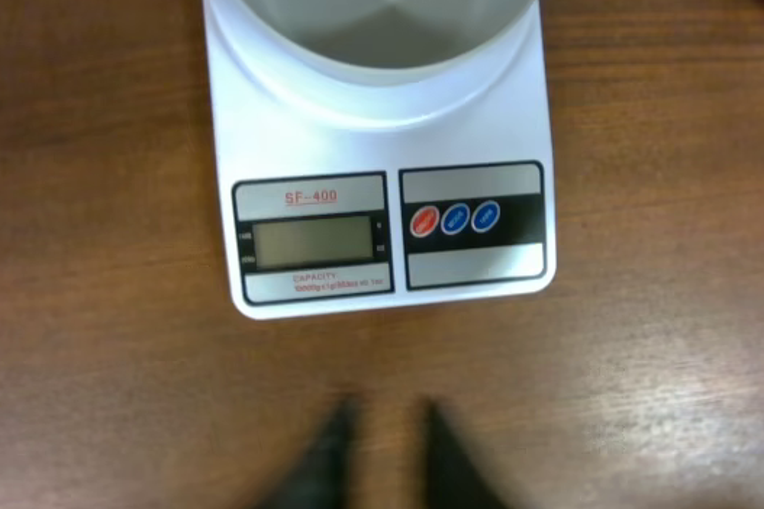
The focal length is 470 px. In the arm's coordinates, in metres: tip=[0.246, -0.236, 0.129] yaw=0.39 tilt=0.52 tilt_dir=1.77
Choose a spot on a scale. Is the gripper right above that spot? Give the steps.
Scale: at (387, 163)
Going straight down, the gripper lands at: (364, 335)
Offset right in the image ≈ 0.008 m
Offset up in the image ≈ 0.080 m
Image right, in the arm's axes = (cos(yaw), sin(yaw)) = (cos(0.39), sin(0.39)) = (0.925, 0.380)
Image up, in the arm's axes = (-sin(yaw), cos(yaw)) = (-0.380, 0.925)
Move = offset right × image right + offset up × image up = 0.008 × (0.925, 0.380) + 0.080 × (-0.380, 0.925) = (-0.023, 0.077) m
Goal = tip + move = (0.246, -0.236) + (-0.023, 0.077) = (0.223, -0.159) m
Distance to move = √((-0.023)² + 0.077²) = 0.080 m
Lined up (within 0.02 m)? 0.080 ≥ 0.02, so no
